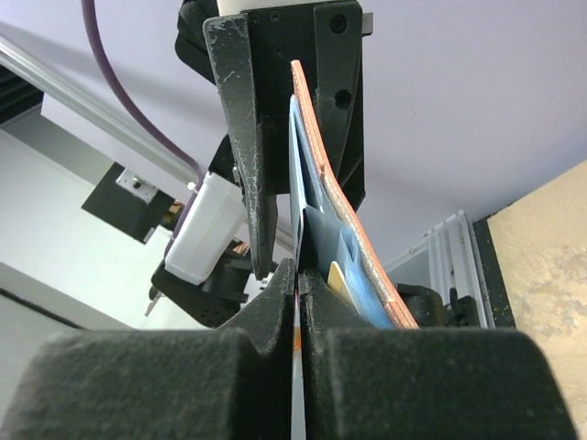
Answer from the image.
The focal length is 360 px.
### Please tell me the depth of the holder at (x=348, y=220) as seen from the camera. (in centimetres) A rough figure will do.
~10 cm

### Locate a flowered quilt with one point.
no flowered quilt visible

